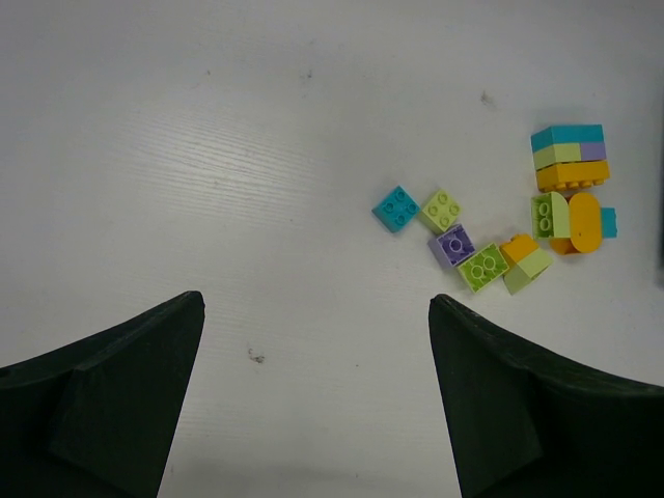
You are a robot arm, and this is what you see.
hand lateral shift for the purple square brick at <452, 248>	12.7 centimetres right.
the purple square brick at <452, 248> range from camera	39.8 centimetres.
